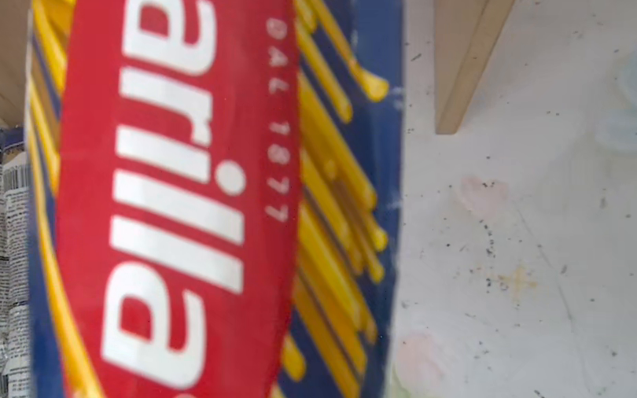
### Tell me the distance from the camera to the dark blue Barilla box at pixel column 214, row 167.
6.1 centimeters

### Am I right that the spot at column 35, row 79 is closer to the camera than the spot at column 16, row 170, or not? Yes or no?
yes

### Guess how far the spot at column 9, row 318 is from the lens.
38.0 centimeters

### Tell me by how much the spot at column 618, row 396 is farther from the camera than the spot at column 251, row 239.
33.7 centimeters

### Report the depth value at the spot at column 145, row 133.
6.0 centimeters

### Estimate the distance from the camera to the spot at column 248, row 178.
6.2 centimeters

